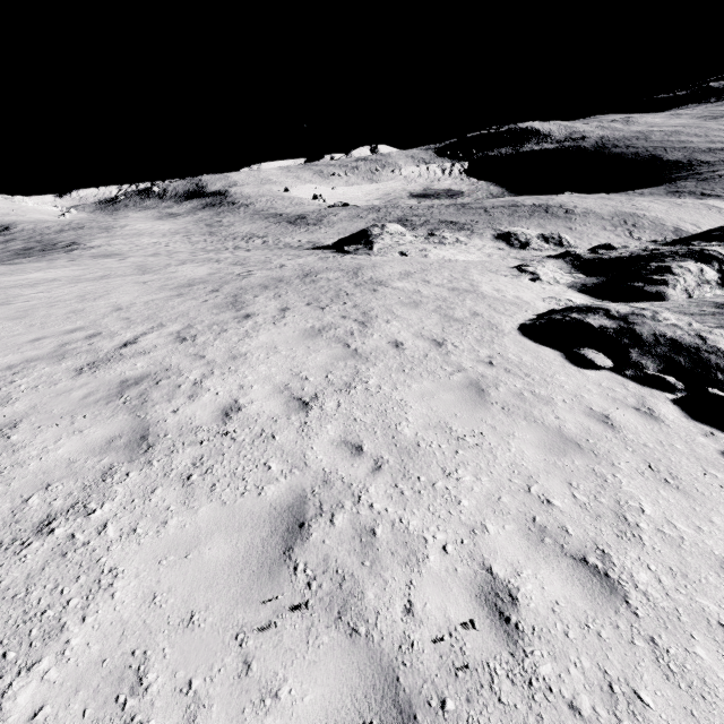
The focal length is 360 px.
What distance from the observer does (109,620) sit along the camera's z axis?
2.72m

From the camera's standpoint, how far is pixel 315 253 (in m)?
28.9

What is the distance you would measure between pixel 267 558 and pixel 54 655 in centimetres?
151

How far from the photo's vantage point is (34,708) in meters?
2.25

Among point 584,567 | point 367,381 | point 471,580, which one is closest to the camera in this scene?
point 471,580

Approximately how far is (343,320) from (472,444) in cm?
562

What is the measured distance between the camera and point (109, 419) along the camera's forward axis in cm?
504

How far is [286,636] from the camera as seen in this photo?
106 inches

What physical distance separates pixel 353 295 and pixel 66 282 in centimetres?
1189

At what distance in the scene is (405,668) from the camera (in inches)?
101

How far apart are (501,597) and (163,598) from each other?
2775mm

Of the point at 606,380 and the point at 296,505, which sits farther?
the point at 606,380

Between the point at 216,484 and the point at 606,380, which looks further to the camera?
the point at 606,380

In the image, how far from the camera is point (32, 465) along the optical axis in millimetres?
4148

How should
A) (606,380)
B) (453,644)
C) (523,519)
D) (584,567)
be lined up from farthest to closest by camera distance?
1. (606,380)
2. (523,519)
3. (584,567)
4. (453,644)

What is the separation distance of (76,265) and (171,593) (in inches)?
942

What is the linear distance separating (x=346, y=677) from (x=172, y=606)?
145cm

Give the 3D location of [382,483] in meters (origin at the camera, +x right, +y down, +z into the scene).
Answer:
(0.24, 1.41, 4.21)

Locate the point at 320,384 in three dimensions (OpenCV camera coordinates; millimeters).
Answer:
(-723, 386, 6340)

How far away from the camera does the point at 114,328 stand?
884cm

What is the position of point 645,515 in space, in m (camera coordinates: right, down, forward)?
(3.21, 1.74, 4.10)

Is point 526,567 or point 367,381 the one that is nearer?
point 526,567

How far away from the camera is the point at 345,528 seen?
361cm
